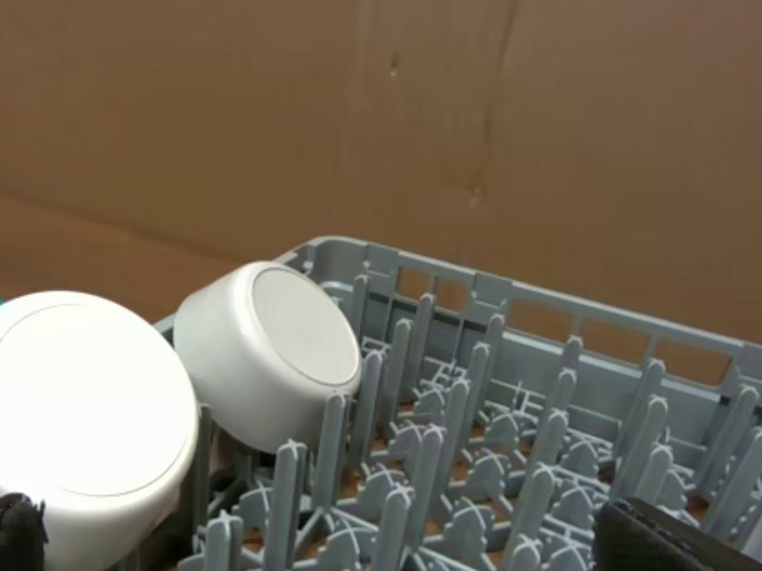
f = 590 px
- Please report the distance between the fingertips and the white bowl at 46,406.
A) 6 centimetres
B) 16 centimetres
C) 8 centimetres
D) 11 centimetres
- B) 16 centimetres
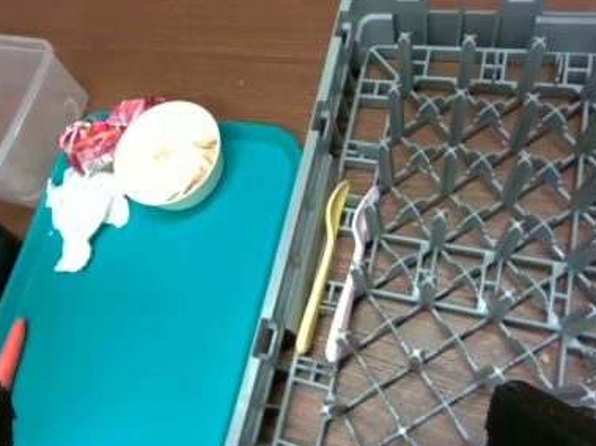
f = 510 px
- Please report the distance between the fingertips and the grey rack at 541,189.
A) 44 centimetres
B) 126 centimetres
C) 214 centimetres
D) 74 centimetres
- A) 44 centimetres
